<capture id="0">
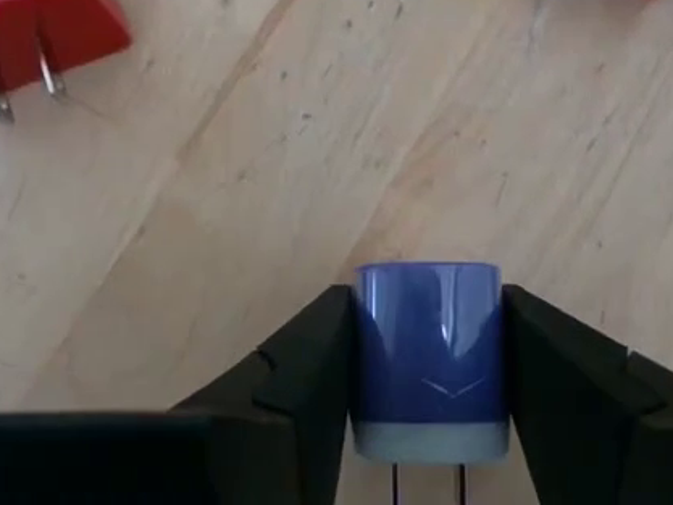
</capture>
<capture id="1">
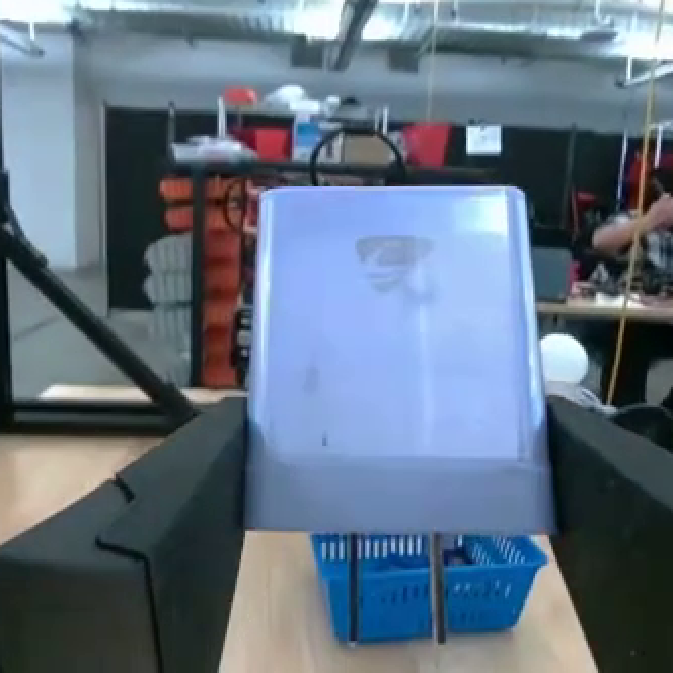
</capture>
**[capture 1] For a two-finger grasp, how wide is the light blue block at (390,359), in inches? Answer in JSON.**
{"value_in": 1.6}

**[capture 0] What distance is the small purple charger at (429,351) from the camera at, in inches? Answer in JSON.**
{"value_in": 3.4}

